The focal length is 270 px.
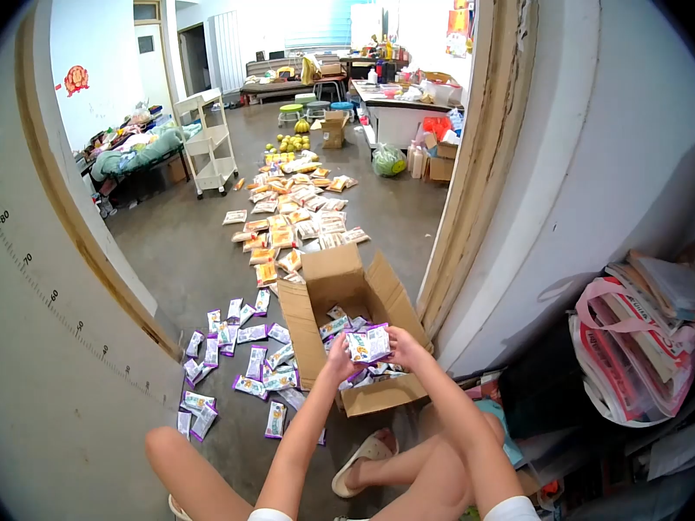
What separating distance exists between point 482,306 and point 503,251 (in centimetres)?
10.6

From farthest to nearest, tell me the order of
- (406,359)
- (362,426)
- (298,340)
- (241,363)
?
(241,363), (362,426), (298,340), (406,359)

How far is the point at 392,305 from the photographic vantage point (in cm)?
73.1

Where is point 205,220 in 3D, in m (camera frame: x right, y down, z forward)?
(-0.833, -0.248, 1.414)

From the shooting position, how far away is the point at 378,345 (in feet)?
1.866

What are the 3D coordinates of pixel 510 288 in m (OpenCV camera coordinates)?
(0.224, 0.035, 0.319)

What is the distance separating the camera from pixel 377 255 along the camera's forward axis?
0.817 metres

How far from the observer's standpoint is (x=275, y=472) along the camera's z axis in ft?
0.901

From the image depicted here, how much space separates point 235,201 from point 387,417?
4.703 ft

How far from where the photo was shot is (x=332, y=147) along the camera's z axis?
202.9cm

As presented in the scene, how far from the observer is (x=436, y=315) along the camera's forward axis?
1.779 feet

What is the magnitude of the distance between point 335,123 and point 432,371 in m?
2.046

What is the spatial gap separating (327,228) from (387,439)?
0.930 m

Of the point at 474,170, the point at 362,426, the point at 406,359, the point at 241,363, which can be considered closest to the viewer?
the point at 474,170

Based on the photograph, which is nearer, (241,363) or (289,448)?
(289,448)

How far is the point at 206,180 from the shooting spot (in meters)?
1.509

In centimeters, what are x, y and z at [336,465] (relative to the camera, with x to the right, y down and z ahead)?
(-3.0, 57.1, 59.0)

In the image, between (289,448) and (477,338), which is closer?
(289,448)

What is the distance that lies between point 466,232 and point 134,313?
82.9 cm

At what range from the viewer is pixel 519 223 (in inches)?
11.39

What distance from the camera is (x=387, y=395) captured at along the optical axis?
0.541 meters

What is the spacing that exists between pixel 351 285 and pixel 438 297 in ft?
1.301

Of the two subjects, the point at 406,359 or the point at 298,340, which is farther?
the point at 298,340
